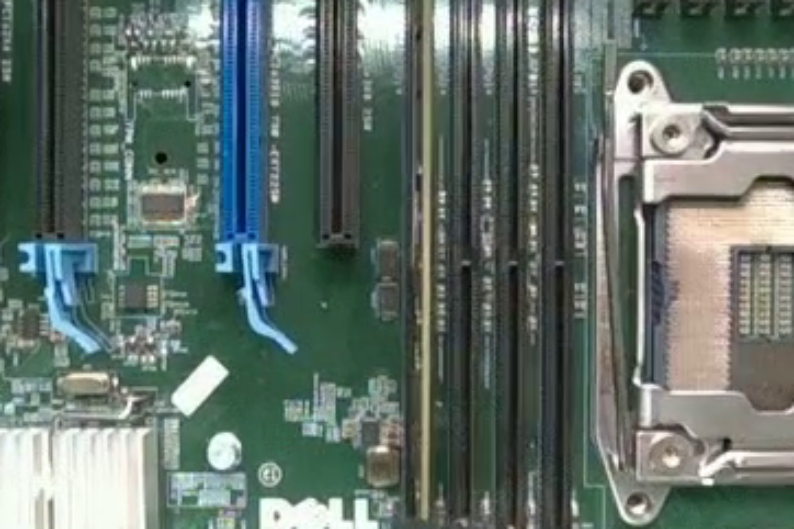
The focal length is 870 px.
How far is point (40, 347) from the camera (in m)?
0.193
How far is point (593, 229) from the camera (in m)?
0.192
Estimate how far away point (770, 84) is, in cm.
19.3
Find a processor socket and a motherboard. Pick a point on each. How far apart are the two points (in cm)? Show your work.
Processor socket: at (766, 229), depth: about 19.1 cm
Motherboard: at (319, 163), depth: about 18.9 cm
Difference across the image: about 10.0 cm
Depth difference = 19.1 - 18.9 = 0.2 cm
Total distance = sqrt(difference across the image^2 + depth difference^2) = sqrt(10.0^2 + 0.2^2) = 10.0 cm
